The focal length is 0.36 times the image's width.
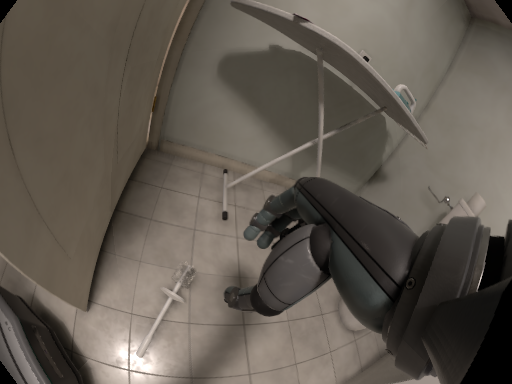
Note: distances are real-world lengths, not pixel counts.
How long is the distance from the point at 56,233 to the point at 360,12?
1.451m

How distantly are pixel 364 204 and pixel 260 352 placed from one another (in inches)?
28.00

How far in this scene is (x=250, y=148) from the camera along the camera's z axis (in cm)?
109.7

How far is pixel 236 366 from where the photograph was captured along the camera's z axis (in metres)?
0.424

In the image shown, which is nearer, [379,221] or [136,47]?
[379,221]

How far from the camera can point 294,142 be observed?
1.098 metres

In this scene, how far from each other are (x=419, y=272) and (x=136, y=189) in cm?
94.7

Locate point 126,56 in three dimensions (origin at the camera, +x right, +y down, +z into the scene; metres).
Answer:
(-0.356, -0.372, 0.320)

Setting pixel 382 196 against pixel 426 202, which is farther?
pixel 382 196

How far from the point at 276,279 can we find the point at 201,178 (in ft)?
3.237

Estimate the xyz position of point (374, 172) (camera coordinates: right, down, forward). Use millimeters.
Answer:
(1018, -167, 1355)

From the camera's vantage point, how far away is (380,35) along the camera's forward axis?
60.4cm

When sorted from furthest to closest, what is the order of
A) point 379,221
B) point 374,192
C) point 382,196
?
point 374,192, point 382,196, point 379,221

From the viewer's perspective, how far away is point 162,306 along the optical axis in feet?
1.581

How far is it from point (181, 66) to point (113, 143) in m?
0.520

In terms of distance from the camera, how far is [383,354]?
23.32 inches

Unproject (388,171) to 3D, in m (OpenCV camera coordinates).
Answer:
(1.079, -0.167, 1.229)

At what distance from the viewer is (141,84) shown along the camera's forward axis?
0.525m

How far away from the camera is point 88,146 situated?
1.025 ft

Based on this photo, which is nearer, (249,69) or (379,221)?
(379,221)

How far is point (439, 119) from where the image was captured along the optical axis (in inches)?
31.49

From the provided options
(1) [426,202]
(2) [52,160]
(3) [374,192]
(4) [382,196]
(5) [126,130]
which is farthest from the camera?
(3) [374,192]

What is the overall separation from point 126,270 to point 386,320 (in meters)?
0.720
